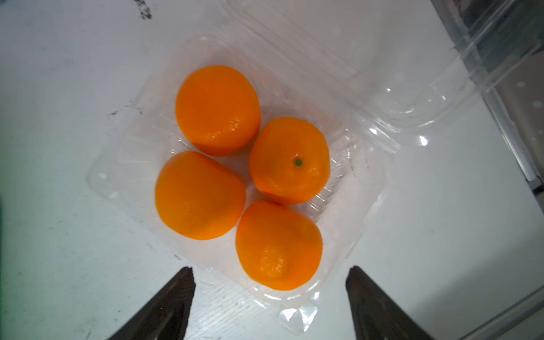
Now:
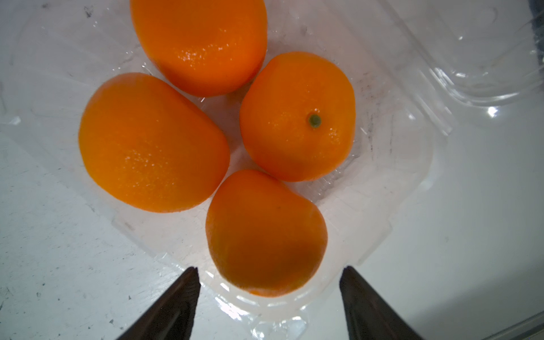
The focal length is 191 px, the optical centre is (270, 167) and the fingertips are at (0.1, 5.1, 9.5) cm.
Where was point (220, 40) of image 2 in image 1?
[231, 124]
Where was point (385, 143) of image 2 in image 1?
[362, 162]
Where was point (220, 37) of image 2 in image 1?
[231, 123]
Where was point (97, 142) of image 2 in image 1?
[166, 200]
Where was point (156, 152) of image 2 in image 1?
[204, 198]
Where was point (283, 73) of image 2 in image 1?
[273, 136]
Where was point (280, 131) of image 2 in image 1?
[276, 173]
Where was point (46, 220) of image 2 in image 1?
[121, 260]
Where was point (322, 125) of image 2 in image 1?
[303, 165]
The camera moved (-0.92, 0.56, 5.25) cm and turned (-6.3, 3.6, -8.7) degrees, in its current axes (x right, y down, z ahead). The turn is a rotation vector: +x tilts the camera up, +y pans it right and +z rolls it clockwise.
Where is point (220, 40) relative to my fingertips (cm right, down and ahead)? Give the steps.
In image 1: (231, 124)
Lens distortion: small, but non-square pixels can throw off triangulation
Estimated depth ≈ 9.7 cm
Right of the camera ≈ -2.6 cm
Down from the camera ≈ -6.0 cm
From the fingertips = (right, down, depth) - fingertips = (-2.6, -6.0, 9.7) - (0.1, 5.1, 9.5) = (-2.7, -11.1, 0.2) cm
Between the fingers? no
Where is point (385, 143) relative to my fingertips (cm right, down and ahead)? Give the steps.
In image 1: (362, 162)
Lens distortion: small
Corrected for the turn = (362, 162) rotated by (6.3, -3.6, 8.7) degrees = (349, 154)
Disparity in x = 349 - 385 = -36 px
Pixels from centre = 349 - 270 = 79 px
Depth = (focal length * move right - pixels from centre * move ahead) / disparity = (191 * (-0.92) - 79 * 5.25) / (-36) = (-175.72 - 414.75) / (-36) = -590.47 / (-36) = 16.4 cm
Right of the camera = (x - centre x) * depth / focal length = (385 - 270) * 16.4 / 191 = 9.9 cm
Down from the camera = (y - centre y) * depth / focal length = (143 - 167) * 16.4 / 191 = -2.1 cm
From the fingertips = (right, down, depth) - fingertips = (9.9, -2.1, 16.4) - (0.1, 5.1, 9.5) = (9.8, -7.2, 6.9) cm
Between the fingers? no
